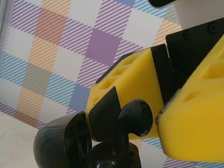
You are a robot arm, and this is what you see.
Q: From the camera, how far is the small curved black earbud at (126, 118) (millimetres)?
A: 80 millimetres
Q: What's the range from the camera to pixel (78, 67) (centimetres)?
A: 71.1 centimetres
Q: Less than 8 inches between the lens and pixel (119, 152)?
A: Yes
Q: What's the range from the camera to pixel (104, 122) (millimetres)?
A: 108 millimetres
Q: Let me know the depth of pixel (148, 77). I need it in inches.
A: 5.3 inches
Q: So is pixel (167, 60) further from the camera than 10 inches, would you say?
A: No
